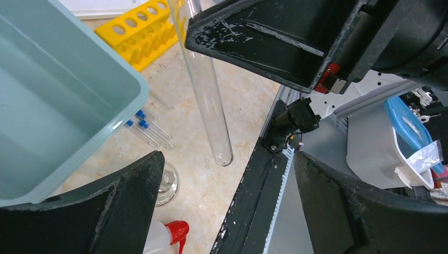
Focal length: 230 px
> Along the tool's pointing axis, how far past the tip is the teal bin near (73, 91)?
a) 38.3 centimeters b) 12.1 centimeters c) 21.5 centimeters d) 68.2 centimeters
c
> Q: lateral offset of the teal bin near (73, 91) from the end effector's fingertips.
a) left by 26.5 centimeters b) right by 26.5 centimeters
a
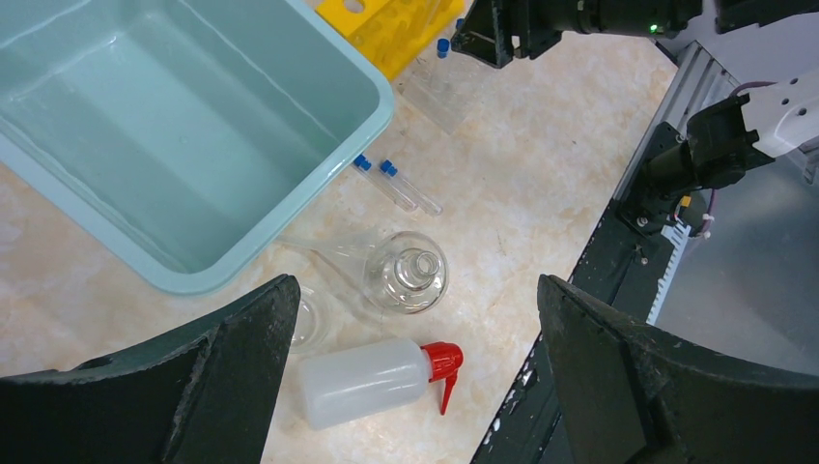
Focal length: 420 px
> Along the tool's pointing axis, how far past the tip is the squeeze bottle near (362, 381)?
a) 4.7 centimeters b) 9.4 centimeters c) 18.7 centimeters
a
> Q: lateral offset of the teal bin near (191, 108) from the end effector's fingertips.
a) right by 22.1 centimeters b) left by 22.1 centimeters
b
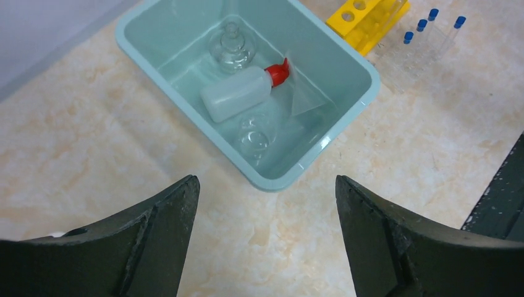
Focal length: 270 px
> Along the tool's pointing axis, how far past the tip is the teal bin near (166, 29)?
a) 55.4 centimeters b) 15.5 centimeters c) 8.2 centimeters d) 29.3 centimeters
d
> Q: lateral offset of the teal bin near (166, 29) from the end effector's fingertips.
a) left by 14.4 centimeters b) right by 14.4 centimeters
a
